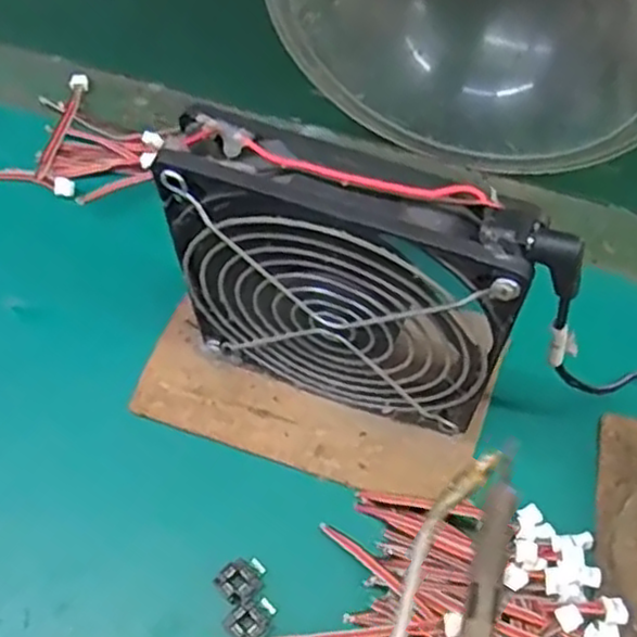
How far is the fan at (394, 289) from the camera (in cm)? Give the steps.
Opposite edges: (151, 172), (569, 311)
True size ≈ 15.9 cm
Apparent size = √((569 − 151)² + (311 − 172)²) = 441 px
Focal length ≈ 750 px
Distance from the camera = focal length × true size ÷ apparent size = 750 × 15.9 ÷ 441 = 27.0 cm
